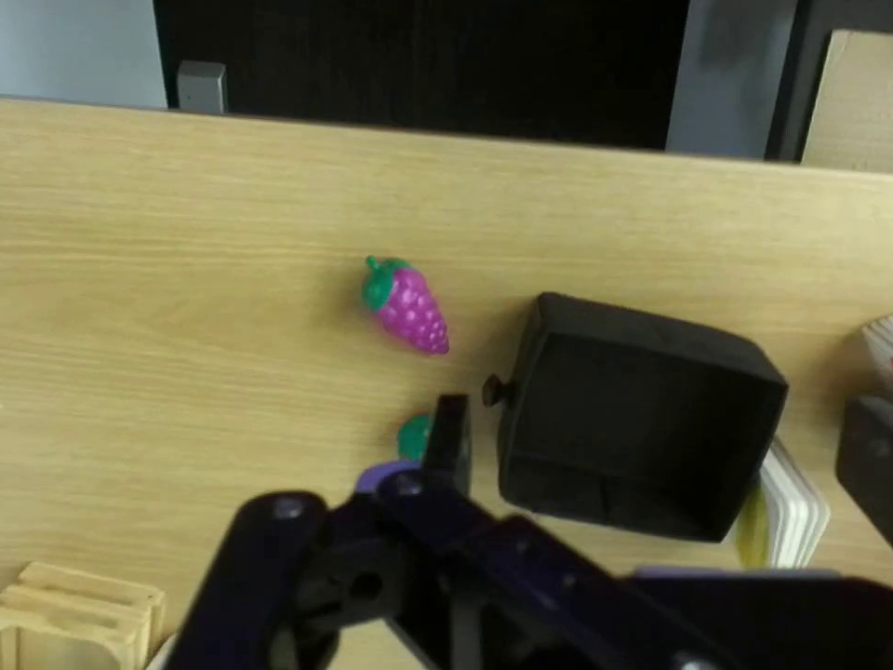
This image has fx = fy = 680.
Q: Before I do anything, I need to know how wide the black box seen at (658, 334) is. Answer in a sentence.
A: That'd be about 7.2 inches.
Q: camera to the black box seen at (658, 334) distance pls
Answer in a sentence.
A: It's roughly 17.4 inches from the lens.
